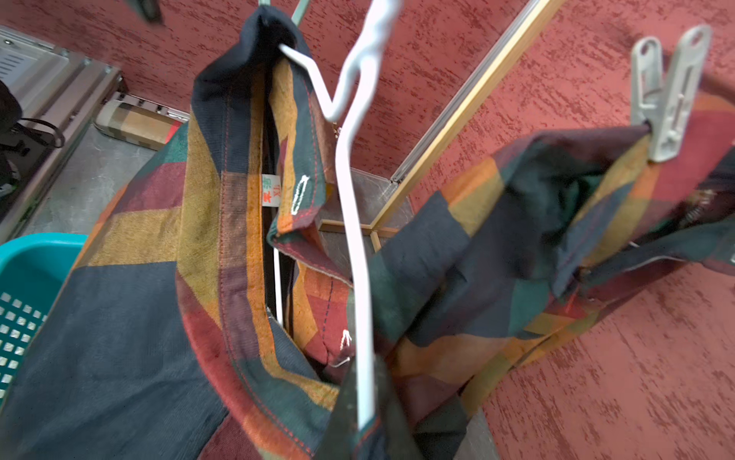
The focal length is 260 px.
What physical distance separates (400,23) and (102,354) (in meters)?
0.645

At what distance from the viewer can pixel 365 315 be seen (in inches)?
3.11

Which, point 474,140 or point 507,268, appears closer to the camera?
point 507,268

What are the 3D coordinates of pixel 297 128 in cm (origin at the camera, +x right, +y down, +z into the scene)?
(-3.5, -4.9, 13.9)

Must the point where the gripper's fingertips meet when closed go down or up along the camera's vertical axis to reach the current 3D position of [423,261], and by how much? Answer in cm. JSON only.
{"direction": "up", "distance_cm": 2.9}

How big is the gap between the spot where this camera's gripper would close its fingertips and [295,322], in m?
0.069

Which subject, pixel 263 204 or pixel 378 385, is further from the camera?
pixel 263 204

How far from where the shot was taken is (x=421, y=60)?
0.603 meters

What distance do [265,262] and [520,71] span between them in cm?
67.3

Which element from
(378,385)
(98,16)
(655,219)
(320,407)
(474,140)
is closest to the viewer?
(378,385)

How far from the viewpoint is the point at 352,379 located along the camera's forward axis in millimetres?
80

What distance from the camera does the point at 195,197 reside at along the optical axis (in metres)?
0.138

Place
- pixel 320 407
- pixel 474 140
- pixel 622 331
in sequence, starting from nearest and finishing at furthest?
pixel 320 407, pixel 622 331, pixel 474 140

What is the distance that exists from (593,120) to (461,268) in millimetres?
454

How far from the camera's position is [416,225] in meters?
0.174

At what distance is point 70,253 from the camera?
25.3 centimetres

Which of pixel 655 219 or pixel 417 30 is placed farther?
pixel 417 30

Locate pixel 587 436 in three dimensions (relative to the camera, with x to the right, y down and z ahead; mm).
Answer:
(335, 293, 383)

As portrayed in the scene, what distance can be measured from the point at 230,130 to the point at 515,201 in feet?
0.574

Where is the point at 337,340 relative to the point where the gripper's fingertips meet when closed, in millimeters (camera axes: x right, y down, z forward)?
(-15, 7, 44)

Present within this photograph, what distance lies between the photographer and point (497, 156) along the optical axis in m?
0.136

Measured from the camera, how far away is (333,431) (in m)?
0.063

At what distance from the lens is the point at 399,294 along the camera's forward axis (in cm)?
17.8

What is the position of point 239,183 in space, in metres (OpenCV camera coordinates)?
(-0.072, -0.023, 0.151)

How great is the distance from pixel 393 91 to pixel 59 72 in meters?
0.641

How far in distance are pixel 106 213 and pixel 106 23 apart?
1.722 ft

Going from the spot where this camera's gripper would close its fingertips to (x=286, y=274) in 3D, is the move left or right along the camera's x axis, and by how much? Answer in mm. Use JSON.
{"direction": "left", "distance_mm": 48}
